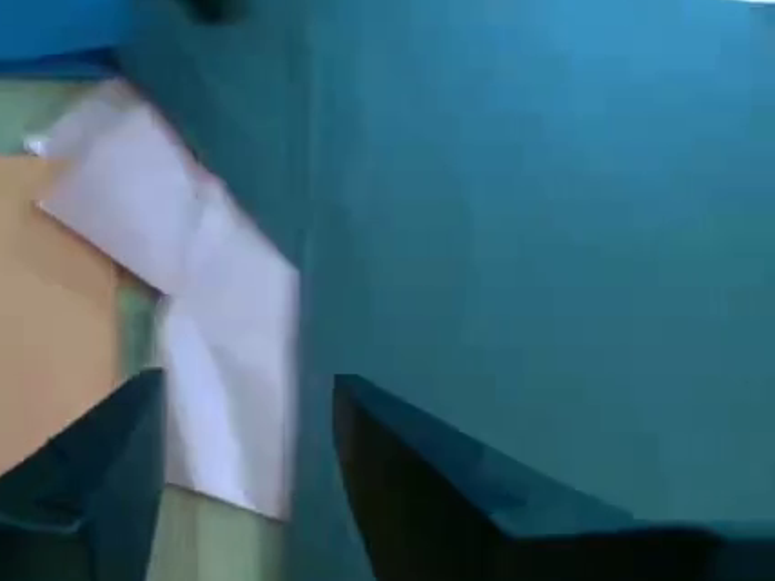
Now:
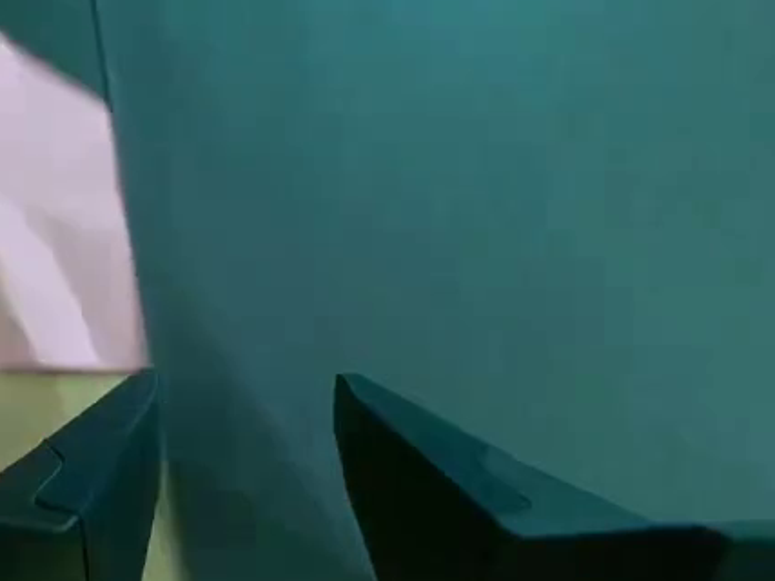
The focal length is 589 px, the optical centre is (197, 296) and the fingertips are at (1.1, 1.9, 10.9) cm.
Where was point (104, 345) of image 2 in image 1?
[251, 483]
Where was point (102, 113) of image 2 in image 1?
[289, 275]
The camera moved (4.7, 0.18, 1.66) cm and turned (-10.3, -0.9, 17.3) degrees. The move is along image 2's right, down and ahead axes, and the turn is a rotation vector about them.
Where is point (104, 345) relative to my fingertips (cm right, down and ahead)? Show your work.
In image 1: (251, 483)
Lens distortion: small
Corrected for the turn = (251, 483) rotated by (10.3, 0.9, -17.3) degrees = (294, 349)
Disparity in x = 294 - 104 = 190 px
Pixels from centre = 294 - 197 = 97 px
Depth = (focal length × move right - pixels from centre × move ahead) / disparity = (589 × 4.7 - 97 × 1.66) / 190 = (2768.3 - 161.02) / 190 = 2607.28 / 190 = 13.7 cm
Right of the camera = (x - centre x) × depth / focal length = (104 - 197) × 13.7 / 589 = -2.2 cm
Down from the camera = (y - centre y) × depth / focal length = (345 - 296) × 13.7 / 589 = 1.1 cm
Offset = (right, down, depth) - fingertips = (-2.2, 1.1, 13.7) - (1.1, 1.9, 10.9) = (-3.3, -0.8, 2.8) cm
Between the fingers? no
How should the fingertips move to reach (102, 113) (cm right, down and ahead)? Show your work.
In image 1: (289, 275)
Lens distortion: small
Corrected for the turn = (289, 275) rotated by (10.3, 0.9, -17.3) degrees = (274, 140)
Disparity in x = 274 - 102 = 172 px
Pixels from centre = 274 - 197 = 77 px
Depth = (focal length × move right - pixels from centre × move ahead) / disparity = (589 × 4.7 - 77 × 1.66) / 172 = (2768.3 - 127.82) / 172 = 2640.48 / 172 = 15.4 cm
Right of the camera = (x - centre x) × depth / focal length = (102 - 197) × 15.4 / 589 = -2.5 cm
Down from the camera = (y - centre y) × depth / focal length = (113 - 296) × 15.4 / 589 = -4.8 cm
Offset = (right, down, depth) - fingertips = (-2.5, -4.8, 15.4) - (1.1, 1.9, 10.9) = (-3.6, -6.7, 4.5) cm
Between the fingers? no
